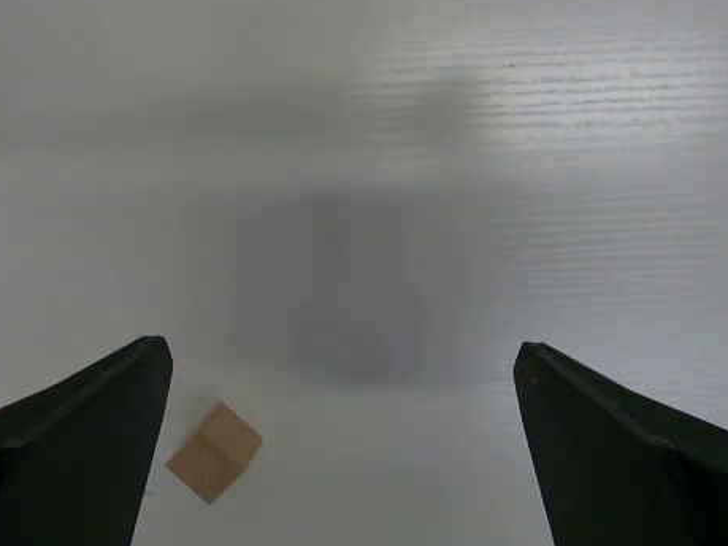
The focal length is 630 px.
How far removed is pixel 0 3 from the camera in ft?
0.933

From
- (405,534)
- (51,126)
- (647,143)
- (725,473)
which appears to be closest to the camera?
(725,473)

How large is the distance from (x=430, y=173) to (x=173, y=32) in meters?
0.132

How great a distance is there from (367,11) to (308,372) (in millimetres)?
169

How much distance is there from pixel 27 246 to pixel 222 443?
14.1 centimetres

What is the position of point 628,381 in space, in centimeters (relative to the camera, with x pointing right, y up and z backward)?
(12.2, -5.0, -29.1)

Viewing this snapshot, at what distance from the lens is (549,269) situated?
0.282 meters

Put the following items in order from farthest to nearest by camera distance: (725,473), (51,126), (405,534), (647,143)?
(405,534)
(51,126)
(647,143)
(725,473)

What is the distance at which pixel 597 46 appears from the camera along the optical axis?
10.15 inches

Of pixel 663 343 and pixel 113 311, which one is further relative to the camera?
pixel 113 311

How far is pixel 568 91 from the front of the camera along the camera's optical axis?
10.37 inches

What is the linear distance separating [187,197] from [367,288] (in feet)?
0.314

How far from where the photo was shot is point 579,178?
27.1 cm

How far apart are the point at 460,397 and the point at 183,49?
0.680 ft

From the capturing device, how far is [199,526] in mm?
340

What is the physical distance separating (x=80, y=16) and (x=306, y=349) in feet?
0.618

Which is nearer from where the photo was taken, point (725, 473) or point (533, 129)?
point (725, 473)

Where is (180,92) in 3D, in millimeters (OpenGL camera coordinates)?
(-85, 83, -284)

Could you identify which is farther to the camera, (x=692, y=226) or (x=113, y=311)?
(x=113, y=311)

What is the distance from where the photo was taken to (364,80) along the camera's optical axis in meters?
0.272

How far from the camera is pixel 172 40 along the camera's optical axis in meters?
0.278

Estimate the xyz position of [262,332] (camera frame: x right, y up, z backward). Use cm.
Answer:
(-5.0, -2.9, -30.7)

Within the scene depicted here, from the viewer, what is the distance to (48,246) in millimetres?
311
